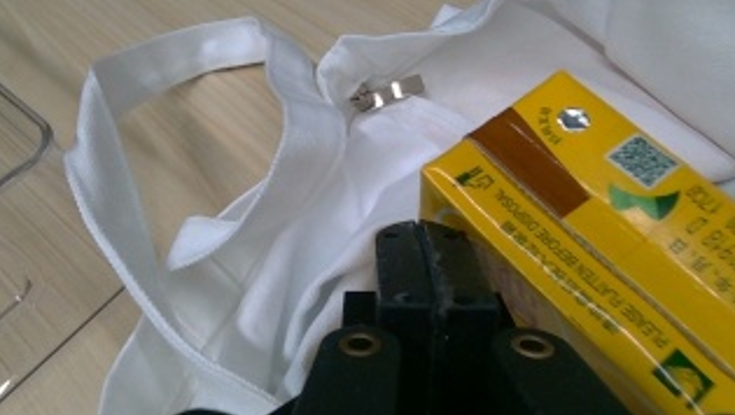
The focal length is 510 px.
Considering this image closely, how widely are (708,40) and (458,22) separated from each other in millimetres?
84

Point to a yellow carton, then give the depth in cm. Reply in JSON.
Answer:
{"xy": [619, 234], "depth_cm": 9.1}

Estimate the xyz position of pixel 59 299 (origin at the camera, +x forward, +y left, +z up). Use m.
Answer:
(0.204, 0.125, -0.038)

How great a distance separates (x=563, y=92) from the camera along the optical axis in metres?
0.102

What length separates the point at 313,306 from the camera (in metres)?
0.162

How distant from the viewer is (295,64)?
8.94 inches

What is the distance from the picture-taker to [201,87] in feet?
0.861

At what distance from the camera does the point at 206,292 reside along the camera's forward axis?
180mm

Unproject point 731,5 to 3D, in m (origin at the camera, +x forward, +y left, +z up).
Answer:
(0.164, -0.116, 0.065)

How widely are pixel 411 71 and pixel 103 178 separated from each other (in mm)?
133

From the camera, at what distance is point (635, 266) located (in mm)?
89

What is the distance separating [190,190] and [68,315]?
0.071 metres

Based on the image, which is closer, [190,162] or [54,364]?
[54,364]

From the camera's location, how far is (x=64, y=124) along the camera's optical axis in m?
0.256

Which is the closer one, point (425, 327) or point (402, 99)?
point (425, 327)

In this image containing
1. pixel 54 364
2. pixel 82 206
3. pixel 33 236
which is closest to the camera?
pixel 82 206

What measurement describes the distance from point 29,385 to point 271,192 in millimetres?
124

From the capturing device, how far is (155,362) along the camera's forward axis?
0.161 meters

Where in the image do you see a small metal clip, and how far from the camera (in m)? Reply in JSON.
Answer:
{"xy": [388, 92], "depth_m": 0.225}

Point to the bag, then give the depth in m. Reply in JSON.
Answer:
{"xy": [339, 213], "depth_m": 0.187}
